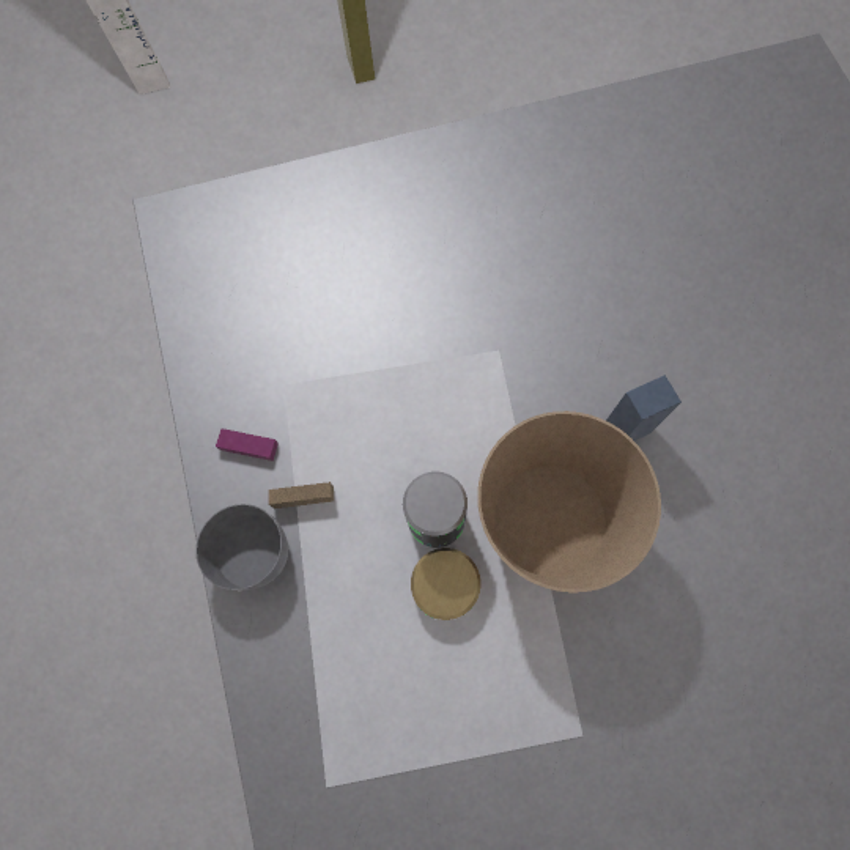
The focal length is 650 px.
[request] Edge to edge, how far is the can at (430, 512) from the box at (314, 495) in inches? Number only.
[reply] 4
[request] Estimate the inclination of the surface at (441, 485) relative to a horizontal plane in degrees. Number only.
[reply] 1
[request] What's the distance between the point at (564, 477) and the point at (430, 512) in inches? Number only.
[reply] 8
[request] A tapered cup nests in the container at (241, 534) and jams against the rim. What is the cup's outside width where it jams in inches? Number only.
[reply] 4
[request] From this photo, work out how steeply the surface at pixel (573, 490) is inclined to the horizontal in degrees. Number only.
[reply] 0
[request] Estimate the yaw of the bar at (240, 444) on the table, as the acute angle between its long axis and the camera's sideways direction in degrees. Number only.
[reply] 13
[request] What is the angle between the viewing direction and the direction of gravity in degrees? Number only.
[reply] 18
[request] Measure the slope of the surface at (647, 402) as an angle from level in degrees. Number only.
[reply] 0
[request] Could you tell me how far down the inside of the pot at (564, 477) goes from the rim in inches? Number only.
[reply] 6
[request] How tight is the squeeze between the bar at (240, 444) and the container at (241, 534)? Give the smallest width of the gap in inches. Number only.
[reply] 3
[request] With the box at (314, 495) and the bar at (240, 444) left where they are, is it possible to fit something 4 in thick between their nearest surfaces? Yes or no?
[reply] No.
